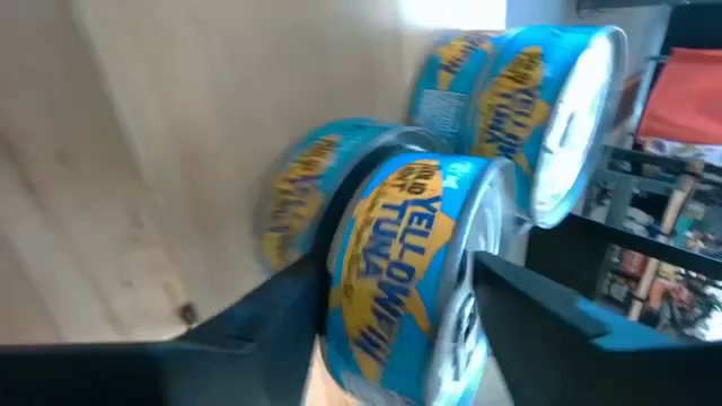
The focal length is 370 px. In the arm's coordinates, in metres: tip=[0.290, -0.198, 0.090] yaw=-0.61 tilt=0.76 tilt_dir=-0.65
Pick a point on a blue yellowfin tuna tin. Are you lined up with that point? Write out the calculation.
Blue yellowfin tuna tin: at (412, 271)
Where the gripper would land, going straight down: (404, 267)
Gap right in the image ≈ -0.015 m (measured parallel to the ground, though from here the point appears right of the landing spot)
Gap up in the image ≈ 0.011 m
Image right, in the arm's axes = (cos(yaw), sin(yaw)) = (cos(-0.61), sin(-0.61)) = (0.820, -0.573)
Image up, in the arm's axes = (-sin(yaw), cos(yaw)) = (0.573, 0.820)
Move = gap right × image right + gap up × image up = -0.015 × (0.820, -0.573) + 0.011 × (0.573, 0.820) = (-0.006, 0.018) m
Target = tip + move = (0.290, -0.198) + (-0.006, 0.018) = (0.284, -0.180) m
Distance to move = √((-0.006)² + 0.018²) = 0.019 m
Lined up (within 0.02 m)? 0.019 < 0.02, so yes
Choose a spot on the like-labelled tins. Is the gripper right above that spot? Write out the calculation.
Like-labelled tins: at (530, 102)
Where the gripper would land, going straight down: (404, 267)
Gap right in the image ≈ 0.070 m
Gap up in the image ≈ 0.041 m
Image right, in the arm's axes = (cos(yaw), sin(yaw)) = (cos(-0.61), sin(-0.61)) = (0.820, -0.573)
Image up, in the arm's axes = (-sin(yaw), cos(yaw)) = (0.573, 0.820)
Move = gap right × image right + gap up × image up = 0.070 × (0.820, -0.573) + 0.041 × (0.573, 0.820) = (0.081, -0.006) m
Target = tip + move = (0.290, -0.198) + (0.081, -0.006) = (0.371, -0.204) m
Distance to move = √(0.081² + (-0.006)²) = 0.081 m
Lined up (within 0.02 m)? 0.081 ≥ 0.02, so no
